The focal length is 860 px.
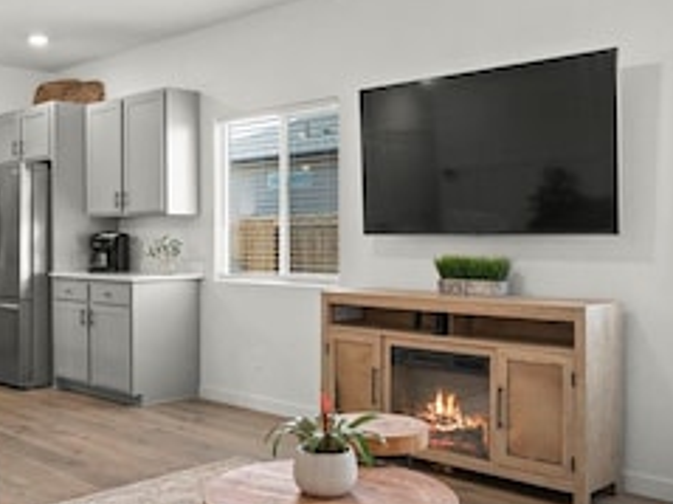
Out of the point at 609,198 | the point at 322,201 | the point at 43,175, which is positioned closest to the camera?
the point at 609,198

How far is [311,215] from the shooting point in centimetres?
569

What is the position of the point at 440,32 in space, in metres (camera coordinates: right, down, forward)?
(0.57, -1.23, 4.90)

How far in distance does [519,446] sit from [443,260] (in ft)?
3.44

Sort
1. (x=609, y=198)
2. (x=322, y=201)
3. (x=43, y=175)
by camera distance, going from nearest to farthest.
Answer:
(x=609, y=198) → (x=322, y=201) → (x=43, y=175)

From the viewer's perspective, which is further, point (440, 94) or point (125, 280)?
point (125, 280)

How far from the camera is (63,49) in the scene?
689 centimetres

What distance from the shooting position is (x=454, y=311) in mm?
4429

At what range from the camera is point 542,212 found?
4.41 m

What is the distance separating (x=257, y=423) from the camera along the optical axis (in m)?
5.49

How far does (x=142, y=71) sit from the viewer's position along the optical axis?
6.81m

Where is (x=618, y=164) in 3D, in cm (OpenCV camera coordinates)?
(131, -41, 421)

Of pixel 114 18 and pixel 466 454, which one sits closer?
pixel 466 454

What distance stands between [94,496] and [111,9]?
3.38m

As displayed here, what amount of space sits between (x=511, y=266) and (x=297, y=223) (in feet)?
5.54

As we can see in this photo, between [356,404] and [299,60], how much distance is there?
7.49 ft

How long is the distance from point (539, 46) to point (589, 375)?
5.56 ft

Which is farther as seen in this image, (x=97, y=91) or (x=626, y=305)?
(x=97, y=91)

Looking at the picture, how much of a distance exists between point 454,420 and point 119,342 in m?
2.71

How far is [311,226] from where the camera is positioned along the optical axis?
5702 millimetres

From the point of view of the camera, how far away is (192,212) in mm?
6353

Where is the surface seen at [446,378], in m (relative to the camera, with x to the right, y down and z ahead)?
(0.54, 0.65, 4.47)

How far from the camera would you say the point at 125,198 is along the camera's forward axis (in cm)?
650
